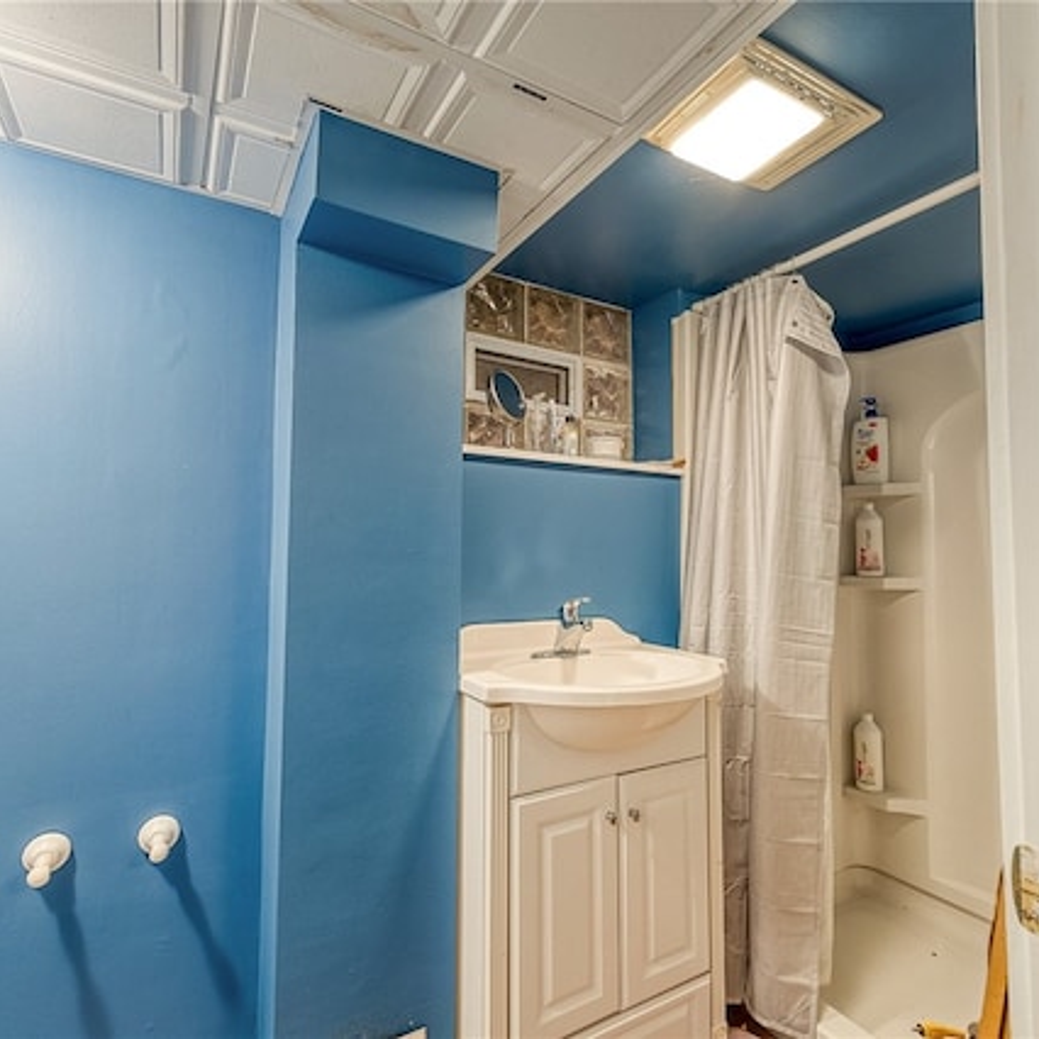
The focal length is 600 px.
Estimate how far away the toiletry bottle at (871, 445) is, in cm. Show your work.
Opposite edges: (869, 395), (869, 484)
Actual span ≈ 30.6 cm
Span in the image = 484 − 395 = 89 px
Distance from the camera = focal length × actual span / span in the image = 600 × 30.6 / 89 = 206.3 cm
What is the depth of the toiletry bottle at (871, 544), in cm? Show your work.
Opposite edges: (869, 501), (869, 577)
Actual span ≈ 25.8 cm
Span in the image = 577 − 501 = 76 px
Distance from the camera = focal length × actual span / span in the image = 600 × 25.8 / 76 = 203.7 cm
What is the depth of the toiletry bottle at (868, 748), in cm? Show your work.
Opposite edges: (869, 712), (868, 792)
Actual span ≈ 26.8 cm
Span in the image = √((869 − 868)² + (792 − 712)²) = 80 px
Distance from the camera = focal length × actual span / span in the image = 600 × 26.8 / 80 = 201.0 cm
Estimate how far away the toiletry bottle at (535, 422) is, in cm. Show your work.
Opposite edges: (538, 393), (535, 451)
Actual span ≈ 16.1 cm
Span in the image = √((538 − 535)² + (451 − 393)²) = 58 px
Distance from the camera = focal length × actual span / span in the image = 600 × 16.1 / 58 = 166.6 cm
